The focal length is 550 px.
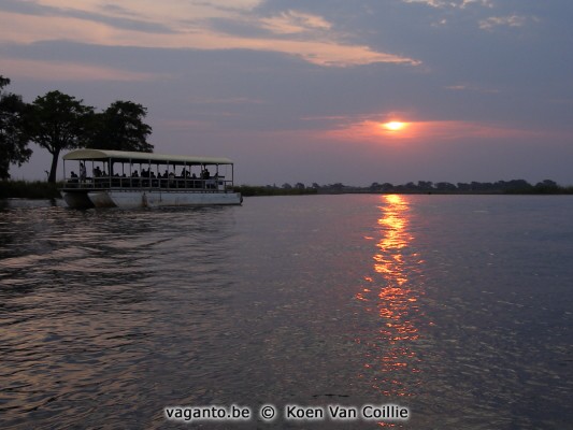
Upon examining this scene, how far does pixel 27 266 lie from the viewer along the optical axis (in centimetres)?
1529

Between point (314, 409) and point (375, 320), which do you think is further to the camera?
point (375, 320)

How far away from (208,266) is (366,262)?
506 centimetres

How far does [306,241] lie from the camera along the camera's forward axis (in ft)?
81.4

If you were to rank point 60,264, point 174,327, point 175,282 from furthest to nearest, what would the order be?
point 60,264 > point 175,282 > point 174,327

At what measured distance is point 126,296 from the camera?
11120 mm

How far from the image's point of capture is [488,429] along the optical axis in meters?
5.12

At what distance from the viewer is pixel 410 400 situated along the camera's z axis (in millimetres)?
5780

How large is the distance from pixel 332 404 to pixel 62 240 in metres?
19.3

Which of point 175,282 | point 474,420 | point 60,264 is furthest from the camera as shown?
point 60,264

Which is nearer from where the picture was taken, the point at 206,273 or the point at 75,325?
the point at 75,325

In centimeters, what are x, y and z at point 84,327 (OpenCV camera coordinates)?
(-314, 175, 849)

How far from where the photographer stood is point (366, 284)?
1313 cm

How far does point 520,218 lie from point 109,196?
34.3 meters

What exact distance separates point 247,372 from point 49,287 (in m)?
7.30

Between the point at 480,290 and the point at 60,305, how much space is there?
29.3ft

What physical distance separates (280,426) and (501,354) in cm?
375

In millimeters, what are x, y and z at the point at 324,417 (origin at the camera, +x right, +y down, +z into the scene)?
(371, 1999, 5386)

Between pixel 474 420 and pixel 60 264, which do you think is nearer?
pixel 474 420

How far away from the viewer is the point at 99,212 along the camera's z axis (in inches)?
1721

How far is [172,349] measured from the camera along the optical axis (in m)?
7.34

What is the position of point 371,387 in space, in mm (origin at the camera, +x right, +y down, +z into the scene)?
(953, 1936, 6128)

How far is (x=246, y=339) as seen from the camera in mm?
7965
